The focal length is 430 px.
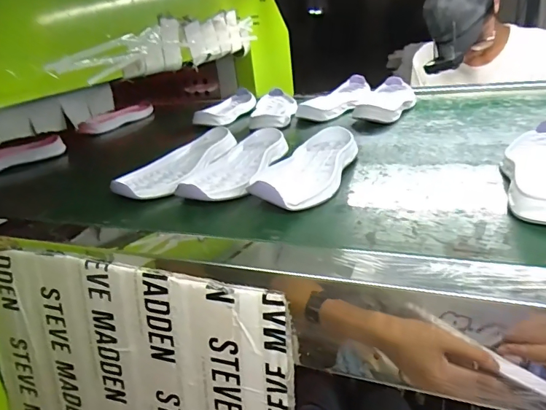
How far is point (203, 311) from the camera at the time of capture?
341 mm

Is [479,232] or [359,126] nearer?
[479,232]

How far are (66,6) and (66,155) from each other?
0.296 meters

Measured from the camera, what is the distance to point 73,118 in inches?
23.14

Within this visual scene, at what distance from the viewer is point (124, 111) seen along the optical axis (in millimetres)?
1050

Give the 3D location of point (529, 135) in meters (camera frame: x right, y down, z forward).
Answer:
(0.300, -0.081, 0.508)

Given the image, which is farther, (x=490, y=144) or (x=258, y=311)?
(x=490, y=144)

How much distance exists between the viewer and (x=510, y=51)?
4.259 ft

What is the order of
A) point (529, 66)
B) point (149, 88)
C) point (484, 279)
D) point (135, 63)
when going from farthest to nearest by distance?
point (529, 66)
point (149, 88)
point (135, 63)
point (484, 279)

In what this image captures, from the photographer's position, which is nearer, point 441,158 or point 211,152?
point 441,158

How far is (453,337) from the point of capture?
0.455 m

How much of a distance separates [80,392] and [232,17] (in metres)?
0.783

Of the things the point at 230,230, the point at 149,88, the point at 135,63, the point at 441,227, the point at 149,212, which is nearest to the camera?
the point at 441,227

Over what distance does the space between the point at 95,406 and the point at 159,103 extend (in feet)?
2.795

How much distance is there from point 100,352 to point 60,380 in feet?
0.237

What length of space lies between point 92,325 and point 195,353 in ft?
0.372

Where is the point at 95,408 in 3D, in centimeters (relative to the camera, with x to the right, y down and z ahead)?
(-17.9, 20.6, 42.8)

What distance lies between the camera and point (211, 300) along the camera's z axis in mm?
336

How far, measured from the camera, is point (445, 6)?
1.129 metres

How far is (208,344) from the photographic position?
0.345 meters

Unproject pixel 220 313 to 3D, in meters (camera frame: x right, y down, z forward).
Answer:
(-0.041, 0.085, 0.336)

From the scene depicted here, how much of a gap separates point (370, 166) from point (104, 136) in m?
0.579

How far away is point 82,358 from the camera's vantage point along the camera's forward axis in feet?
1.361
